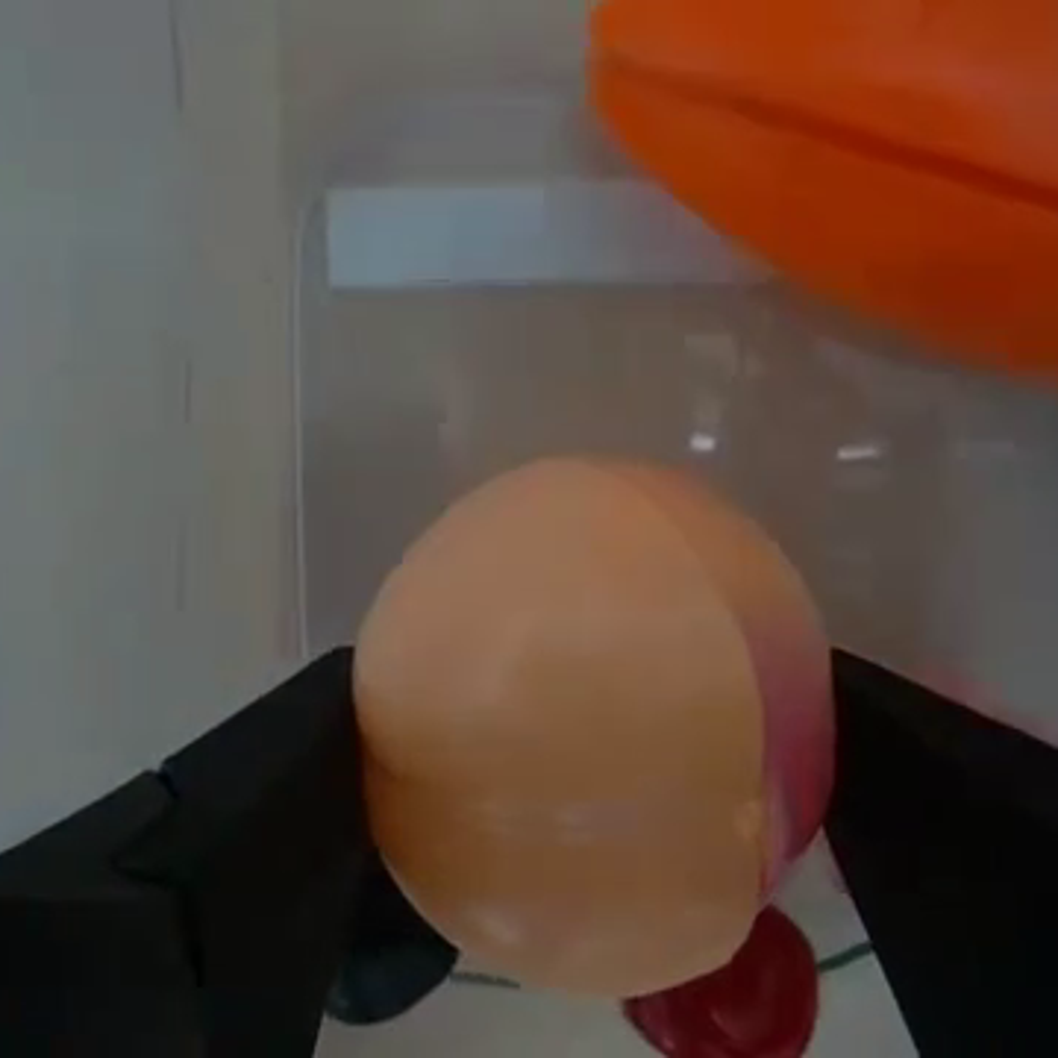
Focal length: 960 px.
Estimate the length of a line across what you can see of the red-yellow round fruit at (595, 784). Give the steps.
Actual size ≈ 5.1 cm
Endpoints: (595, 459), (595, 994)
Size in the image = 994 - 459 = 535 px
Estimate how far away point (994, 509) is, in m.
0.126
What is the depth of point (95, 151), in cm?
12.1
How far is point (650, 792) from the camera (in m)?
0.082
